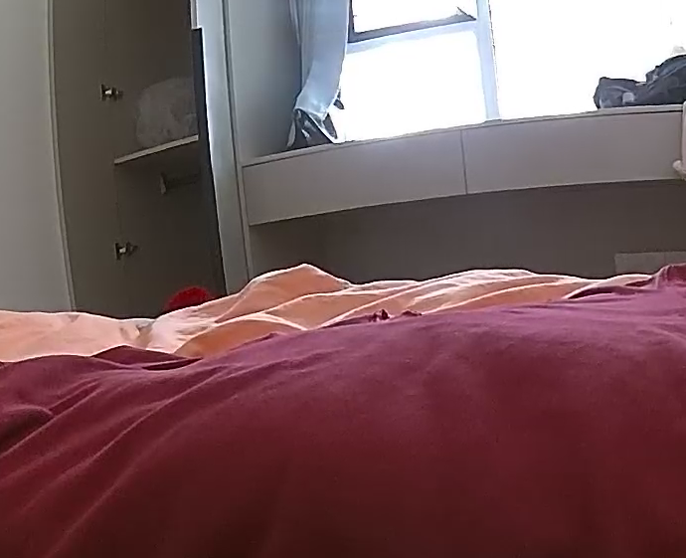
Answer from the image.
I'm trying to figure out if the spot at (452, 42) or the spot at (206, 373) is closer to the camera. Which?
a: the spot at (206, 373)
b: the spot at (452, 42)
a
I'm trying to figure out if the spot at (18, 515) or the spot at (683, 323) is closer to the camera. Which?
a: the spot at (683, 323)
b: the spot at (18, 515)
b
I'm trying to figure out if the spot at (584, 349) or the spot at (294, 533) is closer to the camera. Which?
a: the spot at (294, 533)
b: the spot at (584, 349)
a
Measure the straight-line distance from the spot at (206, 373) to the spot at (584, 349).
a: 0.33 metres
b: 1.23 metres
c: 0.17 metres
d: 0.64 metres
c
